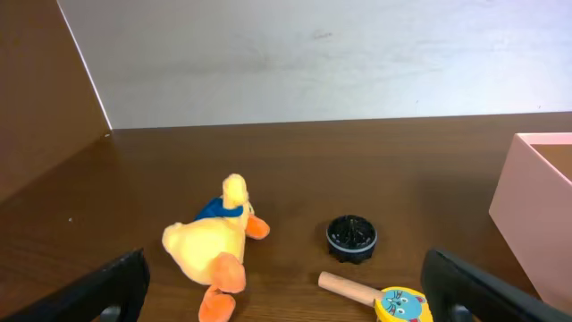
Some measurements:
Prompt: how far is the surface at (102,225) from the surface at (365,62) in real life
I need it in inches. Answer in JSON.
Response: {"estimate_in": 20.3}

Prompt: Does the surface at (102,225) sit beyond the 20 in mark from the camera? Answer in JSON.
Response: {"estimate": false}

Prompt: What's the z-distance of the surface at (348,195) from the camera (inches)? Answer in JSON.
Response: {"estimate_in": 15.6}

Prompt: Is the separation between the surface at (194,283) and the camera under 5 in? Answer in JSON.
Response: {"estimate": false}

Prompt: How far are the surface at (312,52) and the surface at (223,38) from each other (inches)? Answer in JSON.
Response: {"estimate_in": 6.9}

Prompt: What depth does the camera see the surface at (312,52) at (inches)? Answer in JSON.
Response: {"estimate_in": 21.9}

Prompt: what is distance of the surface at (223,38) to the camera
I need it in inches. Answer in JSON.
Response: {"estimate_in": 22.4}

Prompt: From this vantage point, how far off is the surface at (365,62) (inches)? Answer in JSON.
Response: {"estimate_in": 21.7}

